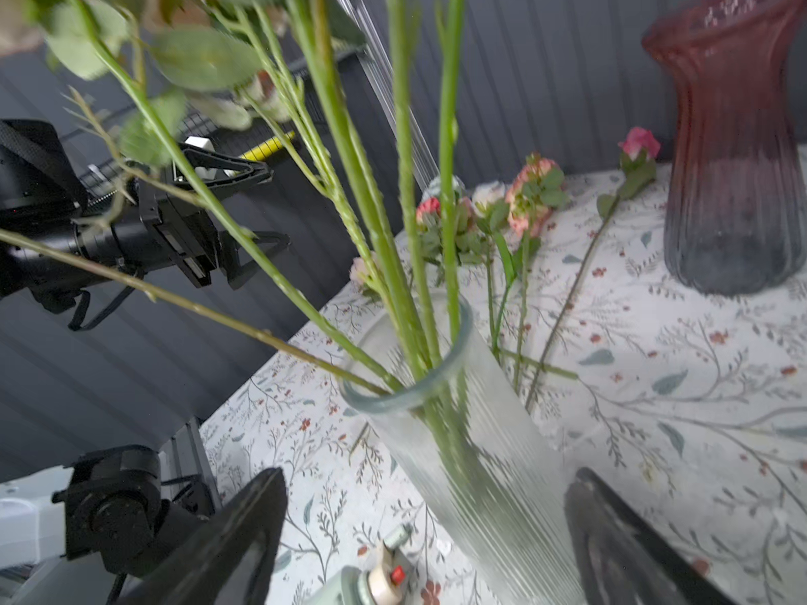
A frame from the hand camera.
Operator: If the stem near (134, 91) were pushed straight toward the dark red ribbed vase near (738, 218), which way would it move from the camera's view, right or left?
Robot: right
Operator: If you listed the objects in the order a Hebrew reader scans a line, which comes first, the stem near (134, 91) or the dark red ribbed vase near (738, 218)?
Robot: the dark red ribbed vase
